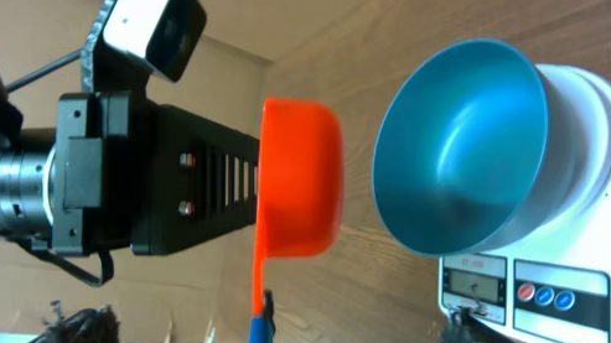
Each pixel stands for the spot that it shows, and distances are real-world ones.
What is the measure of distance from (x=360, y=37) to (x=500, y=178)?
15.90 inches

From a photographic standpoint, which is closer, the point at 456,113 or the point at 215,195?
the point at 215,195

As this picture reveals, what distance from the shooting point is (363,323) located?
50.2 cm

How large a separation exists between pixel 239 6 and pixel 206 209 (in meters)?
0.700

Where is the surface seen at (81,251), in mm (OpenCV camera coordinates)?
(-81, 29, 140)

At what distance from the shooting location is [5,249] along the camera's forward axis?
808 millimetres

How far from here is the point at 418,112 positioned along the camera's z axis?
38.2 centimetres

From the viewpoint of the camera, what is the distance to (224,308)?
0.945m

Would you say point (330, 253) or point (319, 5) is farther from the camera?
point (319, 5)

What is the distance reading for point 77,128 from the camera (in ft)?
0.473

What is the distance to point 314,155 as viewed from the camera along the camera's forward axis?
126mm

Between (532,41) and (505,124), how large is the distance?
0.336ft

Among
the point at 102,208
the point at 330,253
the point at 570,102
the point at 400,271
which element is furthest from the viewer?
the point at 330,253

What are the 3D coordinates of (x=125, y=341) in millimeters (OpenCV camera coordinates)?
(-428, 405, 918)

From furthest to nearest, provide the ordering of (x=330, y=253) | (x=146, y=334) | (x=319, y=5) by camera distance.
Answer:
(x=146, y=334) → (x=319, y=5) → (x=330, y=253)

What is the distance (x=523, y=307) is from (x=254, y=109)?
837mm

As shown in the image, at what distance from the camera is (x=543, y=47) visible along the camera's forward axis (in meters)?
0.377

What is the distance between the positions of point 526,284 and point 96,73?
328 mm

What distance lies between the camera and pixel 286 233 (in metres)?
0.129

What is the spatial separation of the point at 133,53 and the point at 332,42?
0.624 metres

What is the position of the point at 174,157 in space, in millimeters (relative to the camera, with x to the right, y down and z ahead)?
(-56, -6, 169)

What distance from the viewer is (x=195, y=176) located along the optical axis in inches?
6.84

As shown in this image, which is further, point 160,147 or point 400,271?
point 400,271
